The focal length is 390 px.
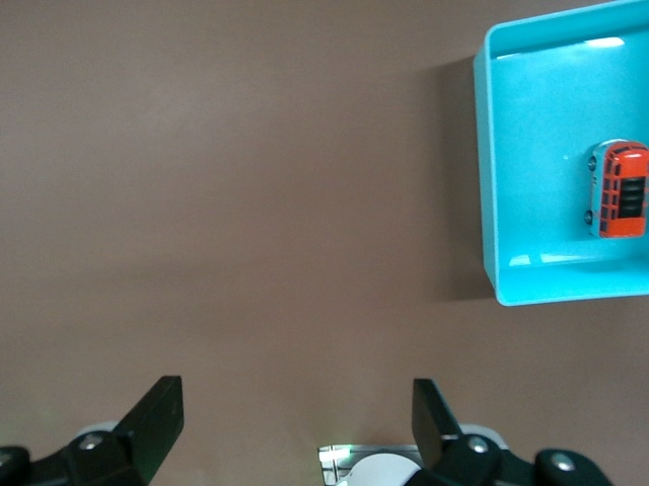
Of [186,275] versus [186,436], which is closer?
[186,275]

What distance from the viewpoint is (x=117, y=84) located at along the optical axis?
57.2cm

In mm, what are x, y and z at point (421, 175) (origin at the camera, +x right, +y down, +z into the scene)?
(133, -97, 551)

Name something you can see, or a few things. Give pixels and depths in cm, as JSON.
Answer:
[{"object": "box", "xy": [487, 181], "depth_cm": 48.5}, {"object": "bus", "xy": [619, 191], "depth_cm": 47.9}]

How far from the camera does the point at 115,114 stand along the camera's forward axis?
58.4 cm

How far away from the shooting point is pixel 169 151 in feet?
1.931

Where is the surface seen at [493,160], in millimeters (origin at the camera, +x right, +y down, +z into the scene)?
(190, -96, 446)

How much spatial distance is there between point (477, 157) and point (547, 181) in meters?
0.100

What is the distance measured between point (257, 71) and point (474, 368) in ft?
1.816

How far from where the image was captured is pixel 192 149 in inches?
22.96

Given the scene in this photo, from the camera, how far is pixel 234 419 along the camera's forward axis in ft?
2.320

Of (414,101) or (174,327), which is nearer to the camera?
(414,101)

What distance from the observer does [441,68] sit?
0.512 meters

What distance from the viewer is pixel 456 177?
0.546 m

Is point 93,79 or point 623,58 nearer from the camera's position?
point 623,58

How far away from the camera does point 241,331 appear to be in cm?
65.6

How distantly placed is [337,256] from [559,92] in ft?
1.209

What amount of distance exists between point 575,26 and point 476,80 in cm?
11.4
